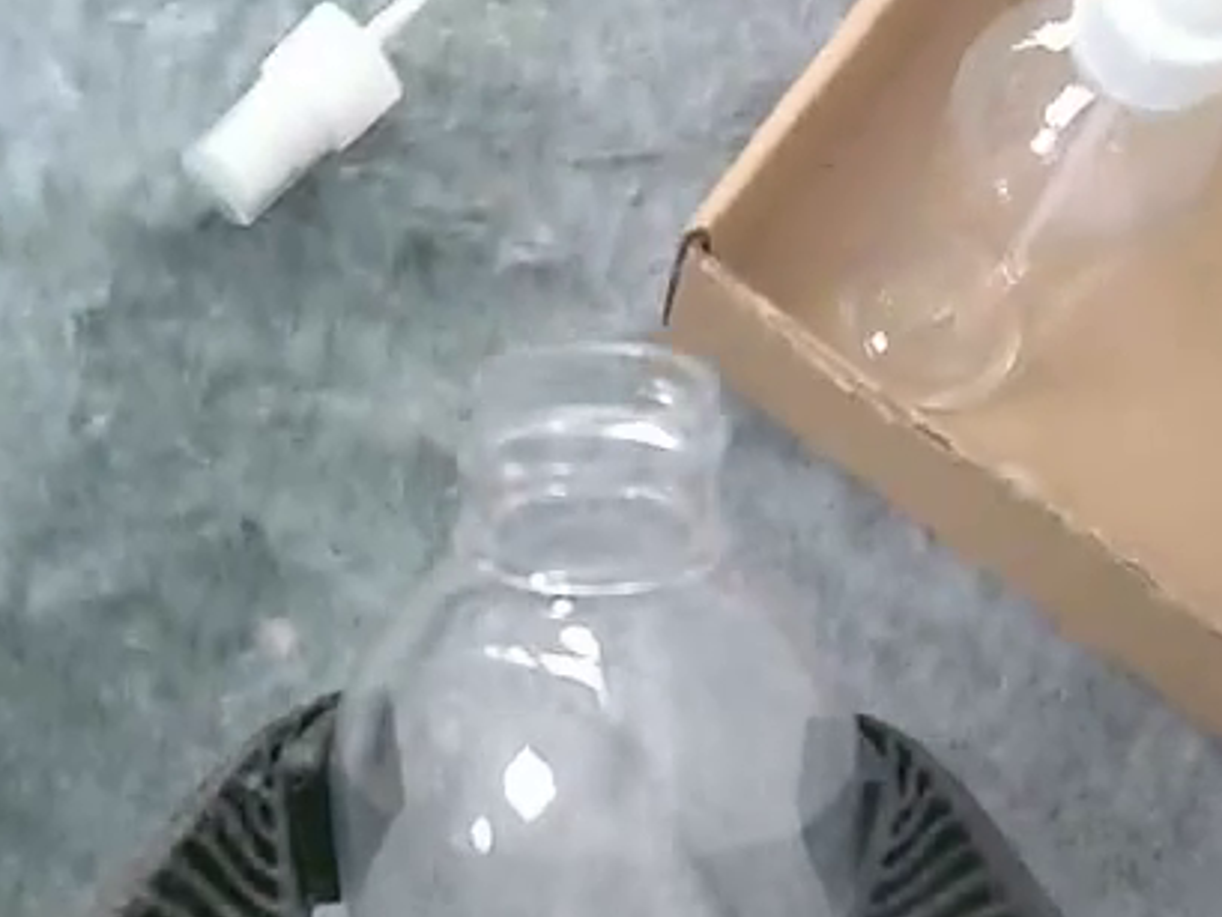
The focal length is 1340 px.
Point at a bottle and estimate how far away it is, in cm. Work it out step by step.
Location: (509, 804)
Endpoints: (336, 793), (855, 793)
Apparent size = 855 − 336 = 519 px
Physical size ≈ 4.6 cm
Depth = focal length × physical size ÷ apparent size = 1340 × 4.6 ÷ 519 = 11.9 cm
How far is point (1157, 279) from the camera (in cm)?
30.4
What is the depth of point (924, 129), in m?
0.313
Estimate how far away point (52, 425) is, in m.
0.271
